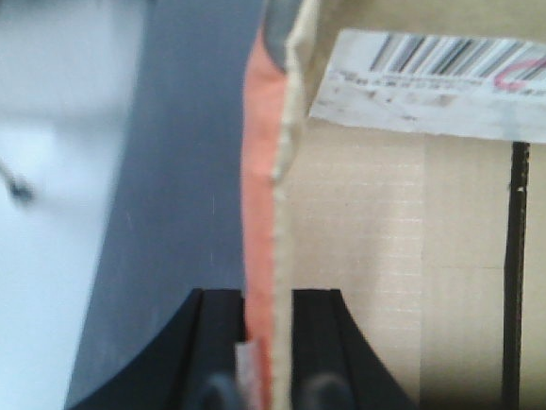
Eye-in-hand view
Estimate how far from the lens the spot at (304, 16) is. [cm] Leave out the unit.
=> 7.6
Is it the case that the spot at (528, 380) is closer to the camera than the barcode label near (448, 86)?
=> nope
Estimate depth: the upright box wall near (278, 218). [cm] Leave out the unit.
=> 8.0
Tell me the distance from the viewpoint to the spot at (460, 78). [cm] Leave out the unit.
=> 16.1
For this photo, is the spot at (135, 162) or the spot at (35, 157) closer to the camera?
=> spot at (135, 162)
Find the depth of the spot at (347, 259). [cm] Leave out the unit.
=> 25.0
